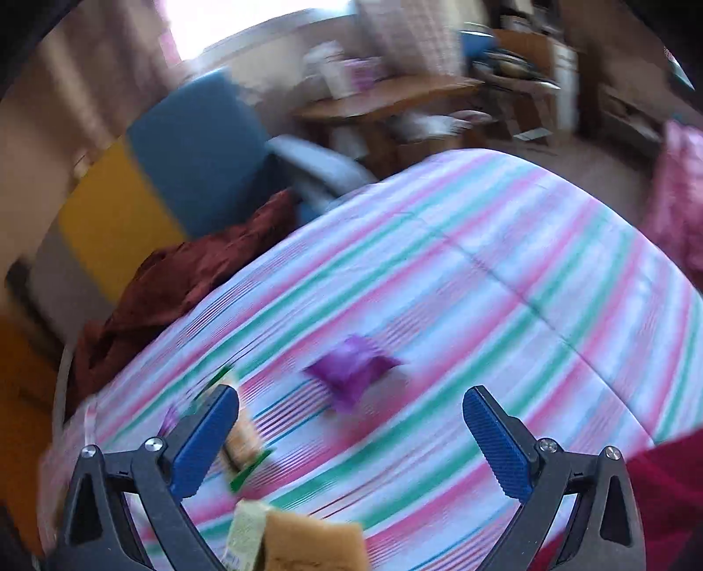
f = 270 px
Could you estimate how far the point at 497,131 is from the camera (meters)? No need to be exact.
Roughly 1.11 m.

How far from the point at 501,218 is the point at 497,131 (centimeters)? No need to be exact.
Looks like 138 cm.

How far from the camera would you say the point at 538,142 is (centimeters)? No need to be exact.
Estimated at 110 cm.

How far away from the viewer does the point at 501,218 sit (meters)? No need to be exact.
0.27 m.

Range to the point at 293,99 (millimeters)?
Close to 859 mm.

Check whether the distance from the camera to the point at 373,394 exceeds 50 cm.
No

